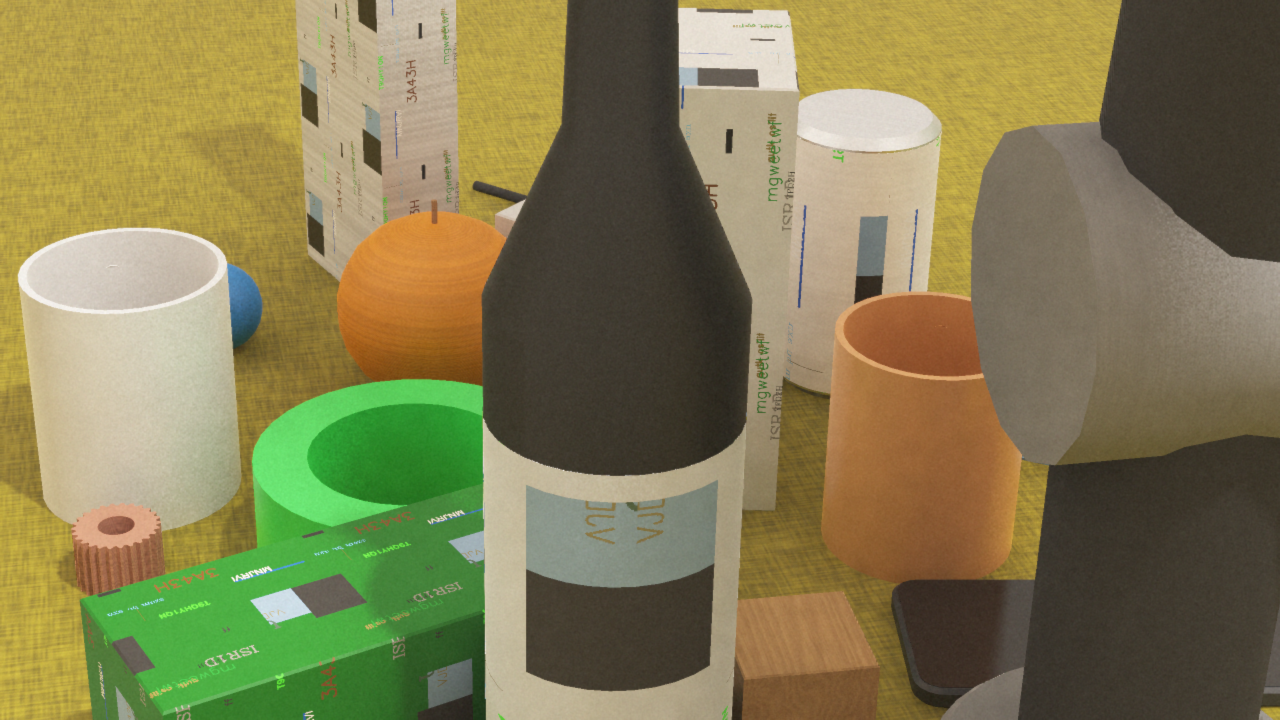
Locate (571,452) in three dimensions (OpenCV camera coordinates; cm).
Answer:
(-1.9, 2.5, 60.8)

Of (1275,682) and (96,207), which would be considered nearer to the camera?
(1275,682)

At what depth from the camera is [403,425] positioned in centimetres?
86.1

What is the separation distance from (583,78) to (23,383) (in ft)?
1.526

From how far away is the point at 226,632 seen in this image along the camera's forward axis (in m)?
0.686

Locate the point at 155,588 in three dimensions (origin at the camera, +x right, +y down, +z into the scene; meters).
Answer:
(-0.154, 0.072, 0.707)

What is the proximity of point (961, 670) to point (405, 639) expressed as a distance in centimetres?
20.6

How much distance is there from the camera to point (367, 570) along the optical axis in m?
0.719

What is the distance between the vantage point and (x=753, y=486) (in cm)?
87.9

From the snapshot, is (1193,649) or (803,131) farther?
(803,131)

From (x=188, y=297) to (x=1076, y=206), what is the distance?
383mm

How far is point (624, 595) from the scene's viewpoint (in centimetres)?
62.7

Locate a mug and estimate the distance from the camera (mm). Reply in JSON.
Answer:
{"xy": [132, 373], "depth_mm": 828}

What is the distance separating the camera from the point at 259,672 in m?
0.668

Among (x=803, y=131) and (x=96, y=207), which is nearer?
(x=803, y=131)

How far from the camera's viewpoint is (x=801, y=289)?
950mm

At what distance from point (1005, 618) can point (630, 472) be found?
24.7 centimetres

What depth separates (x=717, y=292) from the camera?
1.983ft
